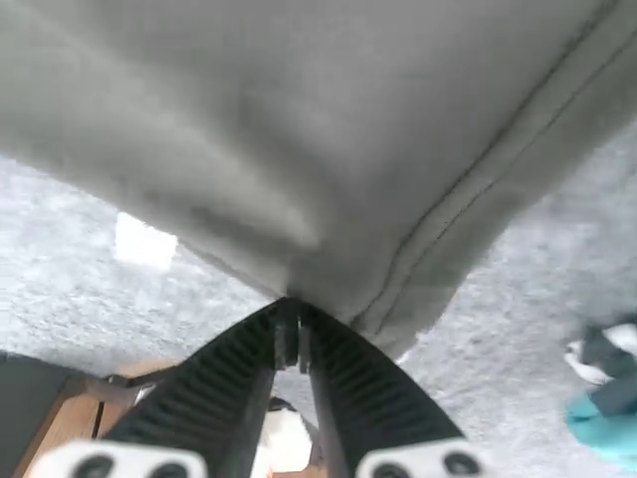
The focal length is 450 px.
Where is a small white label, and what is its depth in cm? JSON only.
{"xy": [145, 241], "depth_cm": 15.9}
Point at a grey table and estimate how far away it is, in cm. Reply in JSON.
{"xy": [557, 298], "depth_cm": 14.4}
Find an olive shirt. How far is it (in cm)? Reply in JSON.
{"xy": [298, 149], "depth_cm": 11.6}
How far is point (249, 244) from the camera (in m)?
0.139
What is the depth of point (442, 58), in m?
0.092
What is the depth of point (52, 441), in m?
0.255
